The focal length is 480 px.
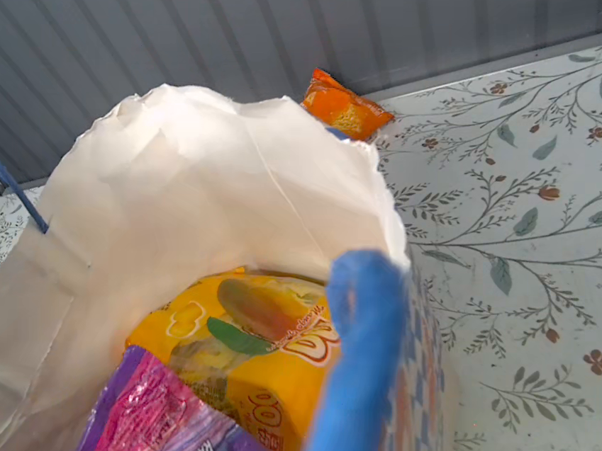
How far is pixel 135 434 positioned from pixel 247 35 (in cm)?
51.7

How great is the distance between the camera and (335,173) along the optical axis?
0.232 m

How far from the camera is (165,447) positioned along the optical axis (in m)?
0.191

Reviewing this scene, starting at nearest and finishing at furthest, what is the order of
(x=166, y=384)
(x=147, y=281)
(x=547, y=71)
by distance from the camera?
1. (x=166, y=384)
2. (x=147, y=281)
3. (x=547, y=71)

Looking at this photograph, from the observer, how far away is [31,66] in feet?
2.171

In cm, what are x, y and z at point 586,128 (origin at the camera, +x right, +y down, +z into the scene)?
(25.9, -8.5, 50.0)

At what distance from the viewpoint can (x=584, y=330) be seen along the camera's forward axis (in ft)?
1.300

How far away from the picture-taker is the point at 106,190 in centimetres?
27.1

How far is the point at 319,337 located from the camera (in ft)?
0.900

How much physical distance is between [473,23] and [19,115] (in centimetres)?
68.3

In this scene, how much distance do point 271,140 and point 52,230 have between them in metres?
0.133

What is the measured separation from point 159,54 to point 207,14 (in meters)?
0.094

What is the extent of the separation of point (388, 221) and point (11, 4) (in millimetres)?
647

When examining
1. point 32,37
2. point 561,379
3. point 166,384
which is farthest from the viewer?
point 32,37

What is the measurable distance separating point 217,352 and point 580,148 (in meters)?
0.393

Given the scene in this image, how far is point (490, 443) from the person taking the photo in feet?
1.209

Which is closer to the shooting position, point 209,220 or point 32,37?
point 209,220

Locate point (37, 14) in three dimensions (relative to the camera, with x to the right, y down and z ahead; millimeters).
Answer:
(-358, -268, 598)

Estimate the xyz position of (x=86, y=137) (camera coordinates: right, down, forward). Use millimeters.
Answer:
(-125, -48, 260)

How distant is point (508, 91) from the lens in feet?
1.836

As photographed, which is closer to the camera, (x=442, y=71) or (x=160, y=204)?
(x=160, y=204)

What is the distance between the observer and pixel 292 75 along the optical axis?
2.143 feet

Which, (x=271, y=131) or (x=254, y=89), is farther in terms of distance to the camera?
(x=254, y=89)
